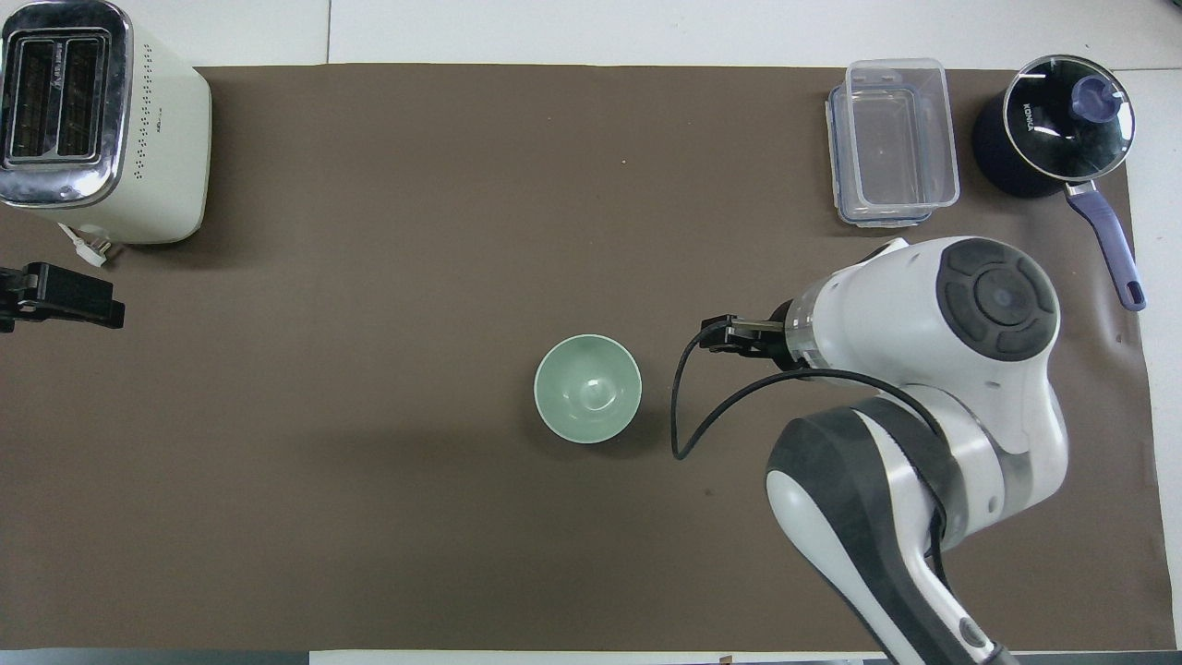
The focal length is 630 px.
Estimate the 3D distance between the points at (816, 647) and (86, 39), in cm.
95.3
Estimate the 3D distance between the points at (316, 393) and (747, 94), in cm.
72.3
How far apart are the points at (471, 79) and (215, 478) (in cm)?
64.3
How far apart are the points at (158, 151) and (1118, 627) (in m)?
1.342
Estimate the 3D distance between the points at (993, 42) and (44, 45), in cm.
122.6
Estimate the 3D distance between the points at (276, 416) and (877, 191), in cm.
87.1
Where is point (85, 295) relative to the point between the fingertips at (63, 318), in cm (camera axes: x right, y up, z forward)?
5.8, 1.6, -5.0
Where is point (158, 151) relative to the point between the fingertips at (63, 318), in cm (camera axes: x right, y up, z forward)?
-9.4, 20.7, 25.0
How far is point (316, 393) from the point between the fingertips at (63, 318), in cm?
34.9
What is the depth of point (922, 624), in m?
0.813
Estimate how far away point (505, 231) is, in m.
0.877
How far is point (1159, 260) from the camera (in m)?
0.870
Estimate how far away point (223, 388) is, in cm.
84.7
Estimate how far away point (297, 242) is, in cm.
87.6
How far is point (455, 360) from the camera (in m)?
0.853
